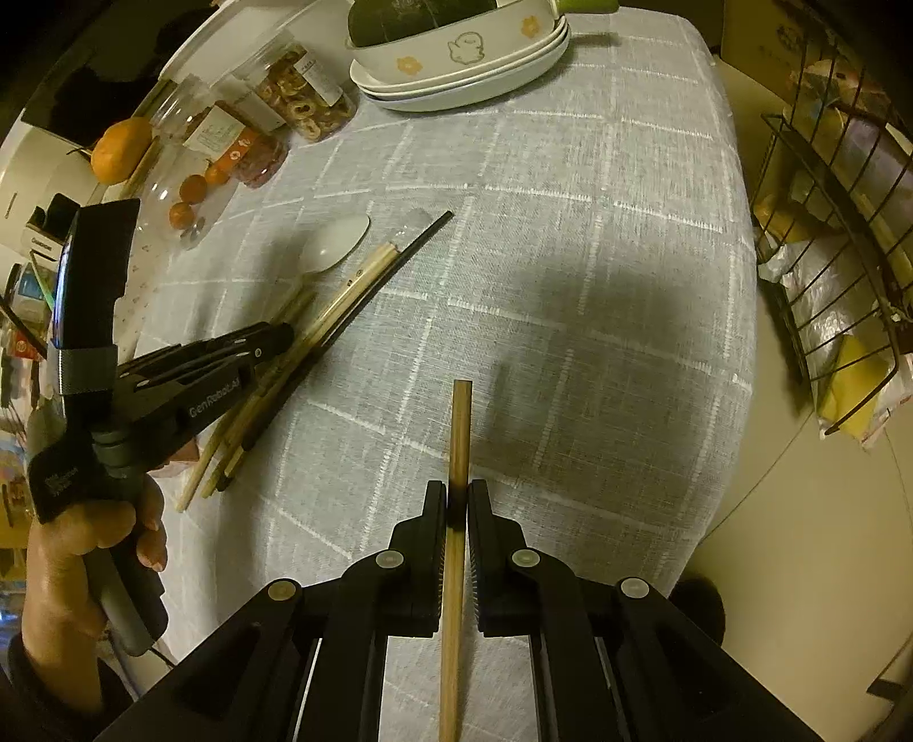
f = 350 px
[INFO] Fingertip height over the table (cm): 3
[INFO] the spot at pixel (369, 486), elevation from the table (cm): 0
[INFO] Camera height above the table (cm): 15
